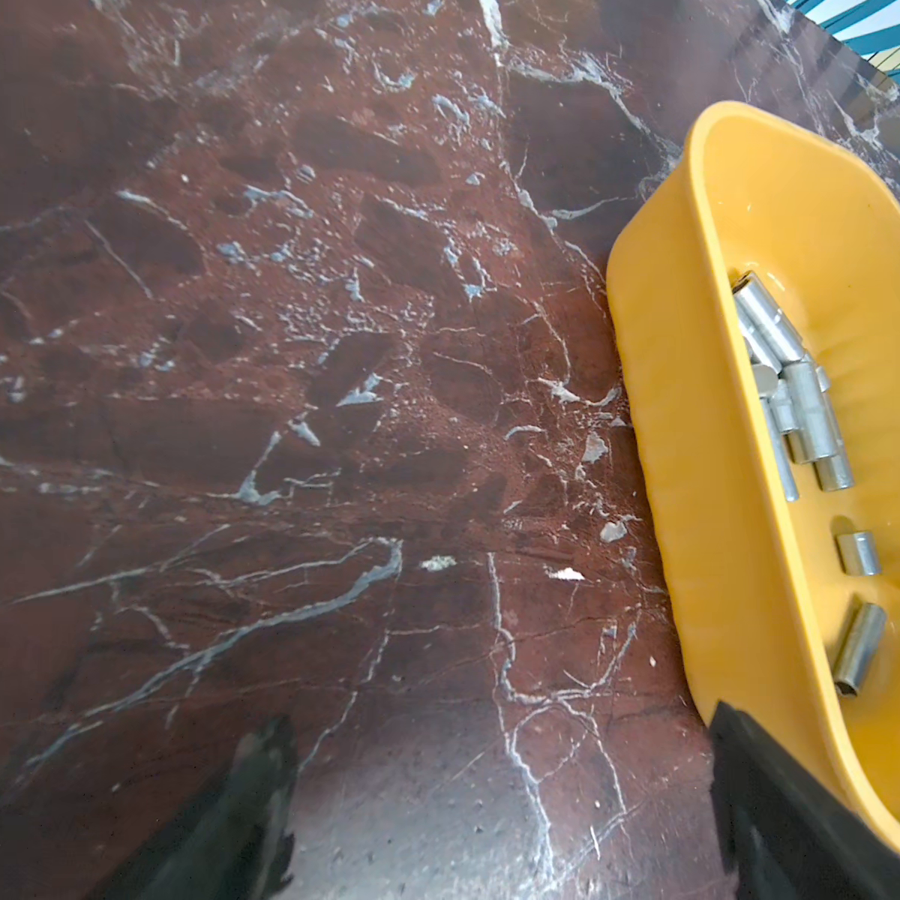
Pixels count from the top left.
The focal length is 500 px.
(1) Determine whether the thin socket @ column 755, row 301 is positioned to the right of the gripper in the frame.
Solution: yes
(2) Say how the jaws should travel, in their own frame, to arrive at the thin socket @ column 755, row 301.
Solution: 12.5 cm right, 3.5 cm up and 19.5 cm forward
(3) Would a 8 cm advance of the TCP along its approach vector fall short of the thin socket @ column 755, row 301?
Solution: yes
